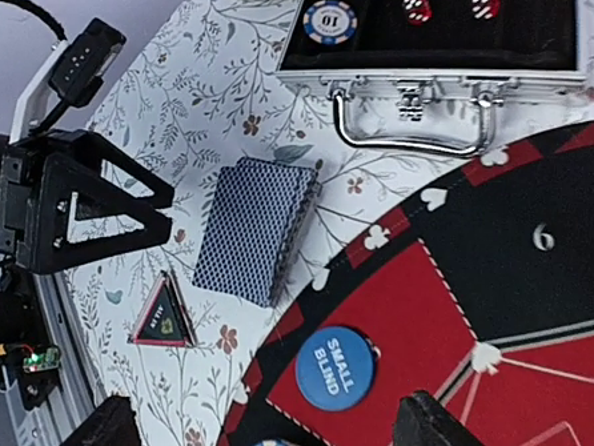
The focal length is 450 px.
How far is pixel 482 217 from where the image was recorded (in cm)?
23.3

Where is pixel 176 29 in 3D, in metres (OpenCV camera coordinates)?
(-0.131, -0.212, 0.456)

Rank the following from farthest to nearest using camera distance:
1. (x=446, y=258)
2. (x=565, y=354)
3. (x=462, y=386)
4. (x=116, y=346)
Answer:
(x=116, y=346), (x=446, y=258), (x=462, y=386), (x=565, y=354)

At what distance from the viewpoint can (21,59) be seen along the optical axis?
1.501ft

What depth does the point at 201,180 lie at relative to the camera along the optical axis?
0.359 m

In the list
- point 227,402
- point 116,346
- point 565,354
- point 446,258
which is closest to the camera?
point 565,354

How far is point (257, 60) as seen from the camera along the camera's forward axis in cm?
36.8

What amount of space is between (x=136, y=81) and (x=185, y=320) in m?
0.284

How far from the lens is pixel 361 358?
0.797 feet

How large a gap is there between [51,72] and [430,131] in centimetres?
23.0

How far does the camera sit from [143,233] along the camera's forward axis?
0.243 metres

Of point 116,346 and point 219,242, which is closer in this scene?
point 219,242

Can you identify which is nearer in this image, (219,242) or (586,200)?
(586,200)

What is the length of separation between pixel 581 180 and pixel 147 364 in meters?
0.321

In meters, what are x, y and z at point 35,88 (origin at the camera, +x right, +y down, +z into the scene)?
(-0.148, -0.074, 0.219)

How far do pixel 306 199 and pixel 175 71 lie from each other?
0.242 meters

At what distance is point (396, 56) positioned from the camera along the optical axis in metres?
0.248

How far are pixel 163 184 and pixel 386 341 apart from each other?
0.193m

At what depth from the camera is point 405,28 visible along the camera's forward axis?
0.289m

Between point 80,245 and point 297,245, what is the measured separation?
13.5 cm

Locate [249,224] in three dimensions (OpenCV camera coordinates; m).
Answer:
(-0.030, 0.001, 0.289)

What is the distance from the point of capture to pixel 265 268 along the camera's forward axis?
271 mm

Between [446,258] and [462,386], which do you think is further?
[446,258]
